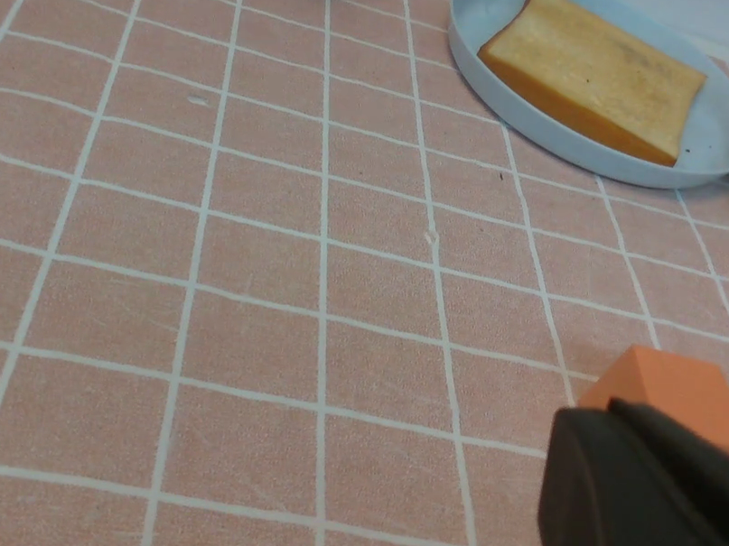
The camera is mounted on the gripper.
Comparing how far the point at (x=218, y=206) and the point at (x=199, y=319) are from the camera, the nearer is the point at (x=199, y=319).
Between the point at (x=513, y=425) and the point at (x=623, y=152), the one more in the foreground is the point at (x=513, y=425).
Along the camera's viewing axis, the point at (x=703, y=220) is 18.9 inches out.
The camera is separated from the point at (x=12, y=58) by 13.1 inches.
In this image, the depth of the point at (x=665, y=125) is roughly 18.3 inches.
